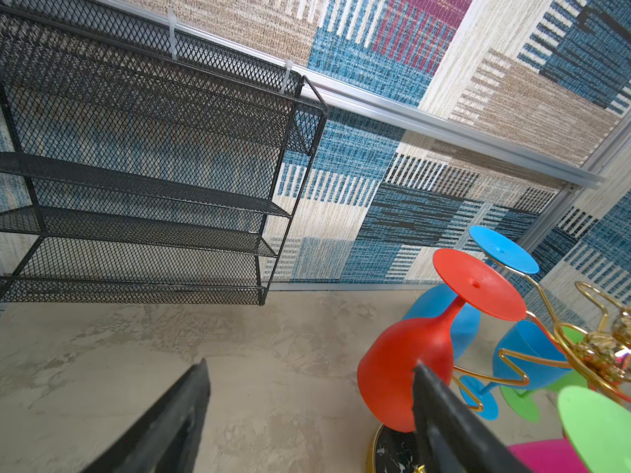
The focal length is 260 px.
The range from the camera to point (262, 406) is 15 in.
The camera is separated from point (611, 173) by 26 in.
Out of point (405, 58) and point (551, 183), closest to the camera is point (405, 58).
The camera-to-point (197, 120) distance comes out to 13 in.
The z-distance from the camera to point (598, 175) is 25 in.
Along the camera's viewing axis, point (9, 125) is 12 in out.
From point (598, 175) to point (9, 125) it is 42 in.
